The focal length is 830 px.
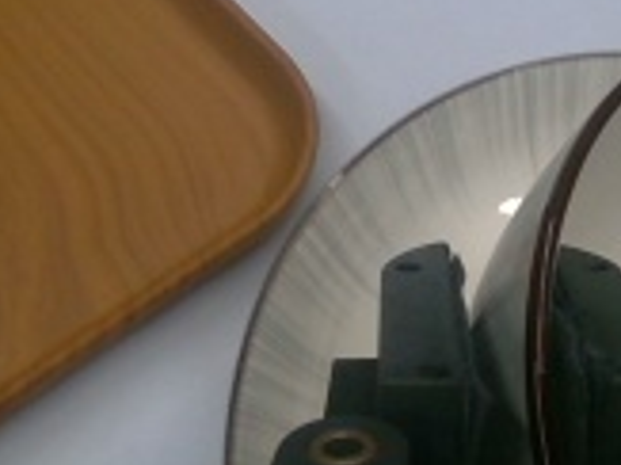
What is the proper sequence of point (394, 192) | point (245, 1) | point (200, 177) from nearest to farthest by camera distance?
1. point (394, 192)
2. point (200, 177)
3. point (245, 1)

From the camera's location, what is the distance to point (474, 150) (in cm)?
17.9

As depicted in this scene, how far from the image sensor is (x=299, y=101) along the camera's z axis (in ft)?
0.65

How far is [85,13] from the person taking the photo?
221 millimetres

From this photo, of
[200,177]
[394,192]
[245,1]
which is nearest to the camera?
[394,192]

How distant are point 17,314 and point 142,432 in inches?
1.44

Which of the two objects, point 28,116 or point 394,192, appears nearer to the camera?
point 394,192

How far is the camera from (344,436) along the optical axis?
7.0 centimetres

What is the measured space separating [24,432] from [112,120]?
7.5 centimetres

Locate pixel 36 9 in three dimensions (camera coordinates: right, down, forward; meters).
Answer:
(-0.068, -0.056, 0.221)

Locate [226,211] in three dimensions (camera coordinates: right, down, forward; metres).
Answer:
(-0.019, -0.005, 0.195)

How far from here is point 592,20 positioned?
23.0 centimetres

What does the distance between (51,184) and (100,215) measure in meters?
0.01

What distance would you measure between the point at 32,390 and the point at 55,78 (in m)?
0.08

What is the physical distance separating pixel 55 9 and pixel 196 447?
11.9 cm

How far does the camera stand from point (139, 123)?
0.20m

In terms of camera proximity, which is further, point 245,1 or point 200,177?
point 245,1

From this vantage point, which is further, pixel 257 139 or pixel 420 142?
pixel 257 139

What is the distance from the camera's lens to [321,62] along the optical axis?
219 millimetres

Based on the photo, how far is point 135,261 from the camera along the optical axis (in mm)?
188

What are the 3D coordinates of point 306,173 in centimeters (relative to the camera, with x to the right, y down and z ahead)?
(0.0, -1.3, 18.7)

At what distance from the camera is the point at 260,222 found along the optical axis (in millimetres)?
182

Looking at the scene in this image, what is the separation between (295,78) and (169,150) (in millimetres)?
34
